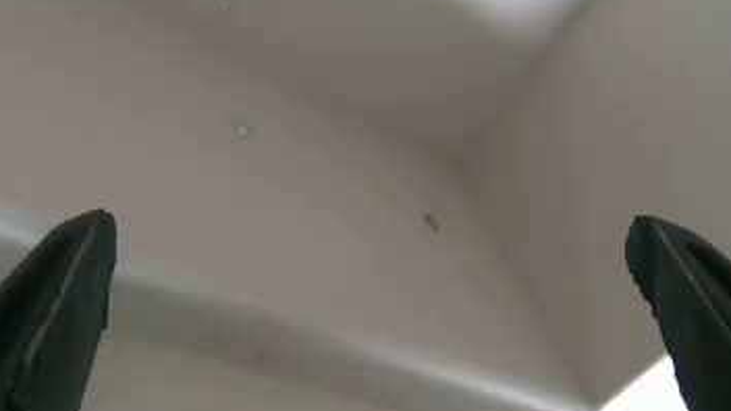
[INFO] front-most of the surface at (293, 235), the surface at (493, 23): The surface at (293, 235).
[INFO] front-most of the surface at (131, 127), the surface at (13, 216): The surface at (13, 216).
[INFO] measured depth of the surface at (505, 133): 27 centimetres.
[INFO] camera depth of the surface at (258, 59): 25 centimetres.
